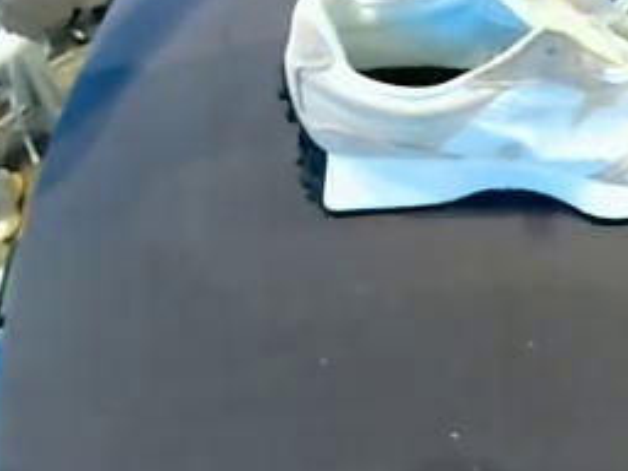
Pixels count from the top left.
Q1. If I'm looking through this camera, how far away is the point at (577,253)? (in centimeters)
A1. 25.1

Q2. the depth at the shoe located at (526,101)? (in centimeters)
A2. 21.3

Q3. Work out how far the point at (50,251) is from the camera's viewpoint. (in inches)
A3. 14.3

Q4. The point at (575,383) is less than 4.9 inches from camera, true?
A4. nope

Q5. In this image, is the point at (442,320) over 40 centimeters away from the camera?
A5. nope

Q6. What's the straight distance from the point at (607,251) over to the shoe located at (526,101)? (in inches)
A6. 3.9

